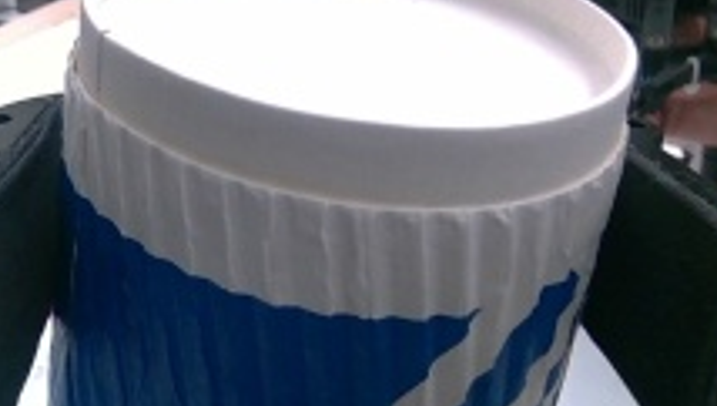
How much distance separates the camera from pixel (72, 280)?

85 mm

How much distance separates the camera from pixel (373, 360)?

73 mm

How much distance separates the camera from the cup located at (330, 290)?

69 mm

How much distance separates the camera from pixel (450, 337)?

74 mm

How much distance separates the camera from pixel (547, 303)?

81 mm

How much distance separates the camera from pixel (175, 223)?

69 mm

